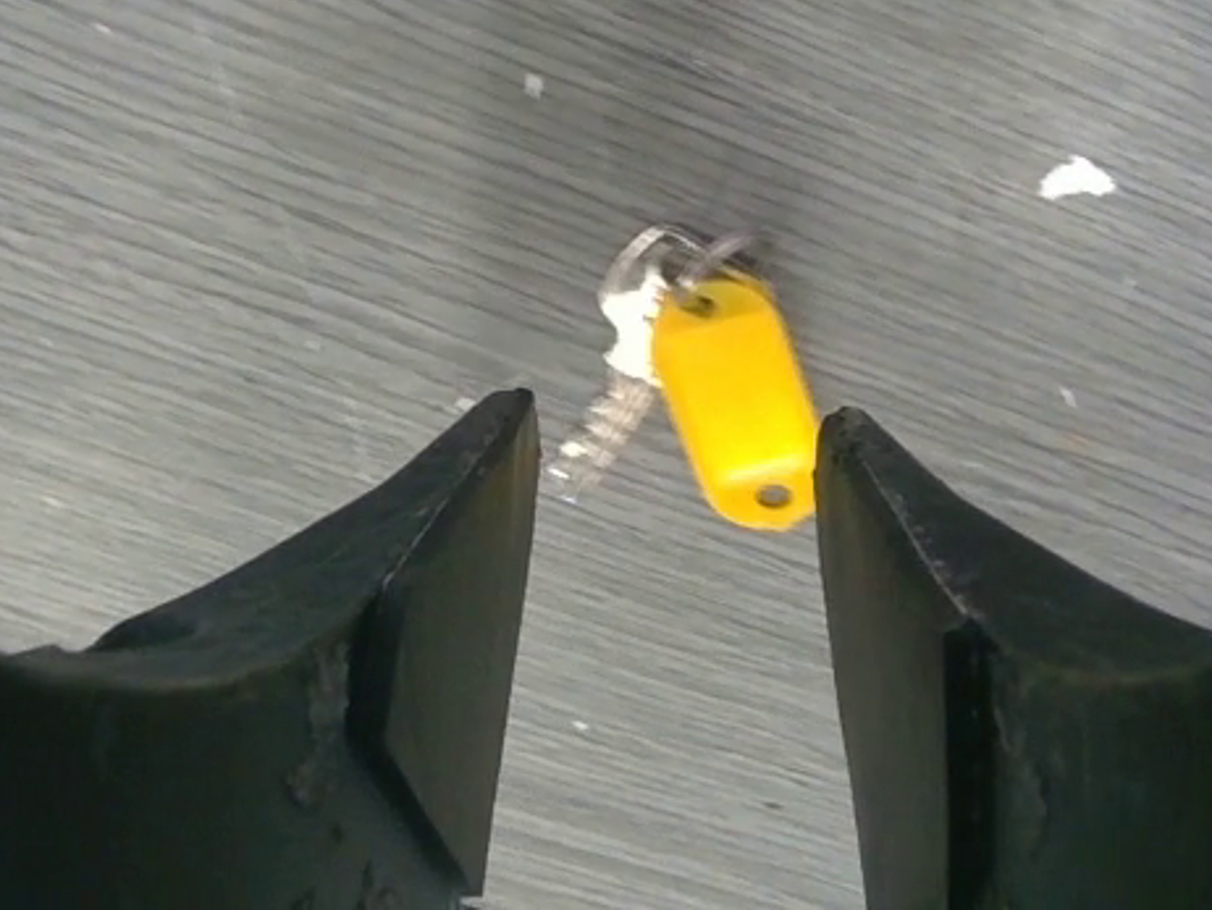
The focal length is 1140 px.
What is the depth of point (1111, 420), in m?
0.19
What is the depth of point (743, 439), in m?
0.18
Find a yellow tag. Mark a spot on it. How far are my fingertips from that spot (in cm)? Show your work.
Where the fingertips would meet: pixel (671, 432), depth ≈ 14.9 cm
Yellow tag: pixel (735, 392), depth ≈ 17.7 cm
Ahead = object depth - fingertip depth = 17.7 - 14.9 = 2.8 cm
Right of the fingertips ≈ 0.9 cm
Down from the fingertips ≈ -0.3 cm
Distance = sqrt(ahead^2 + right^2 + down^2) = sqrt(2.8^2 + 0.9^2 + (-0.3)^2) = 3.0 cm
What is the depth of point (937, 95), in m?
0.17
